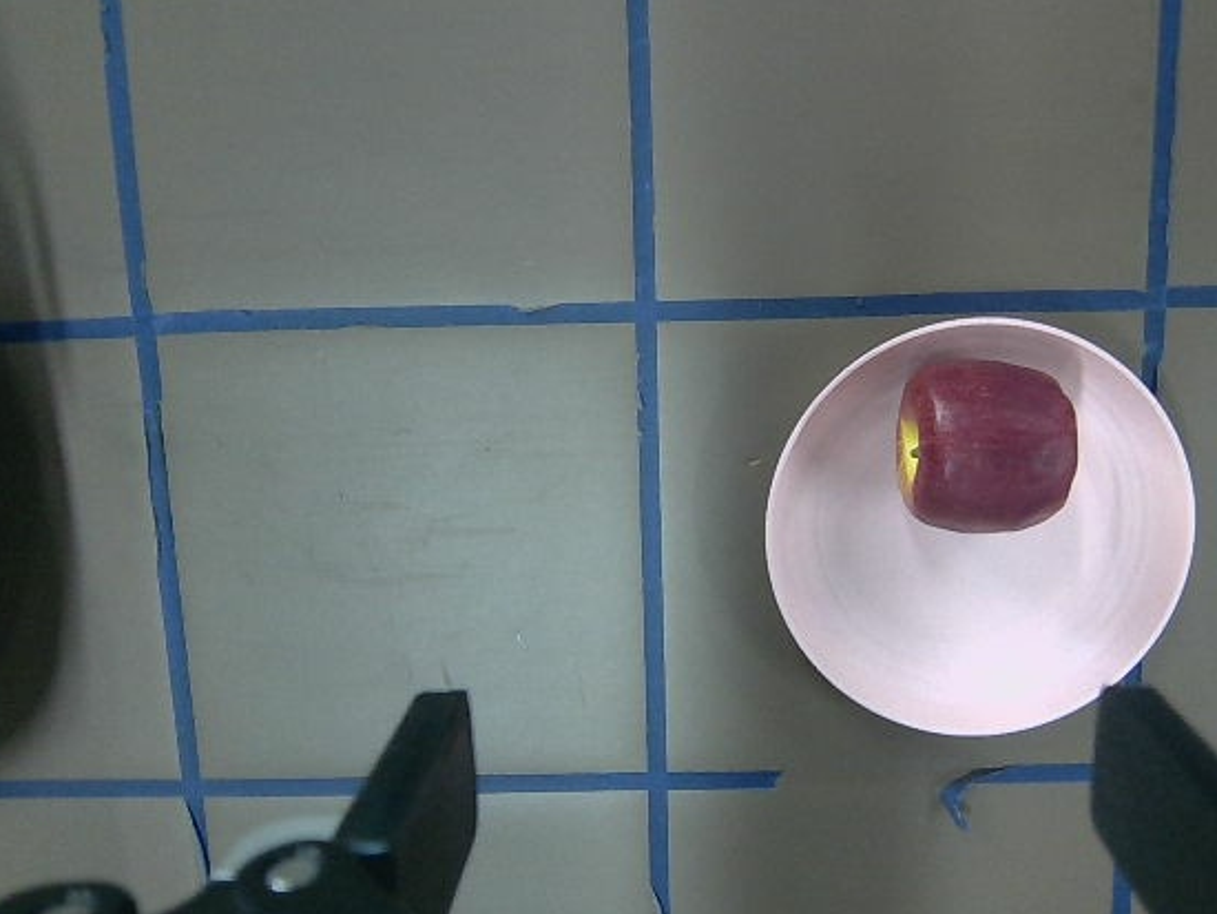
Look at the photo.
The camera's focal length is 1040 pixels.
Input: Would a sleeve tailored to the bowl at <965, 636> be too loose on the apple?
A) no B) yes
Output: B
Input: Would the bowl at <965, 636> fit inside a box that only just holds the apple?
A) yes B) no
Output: B
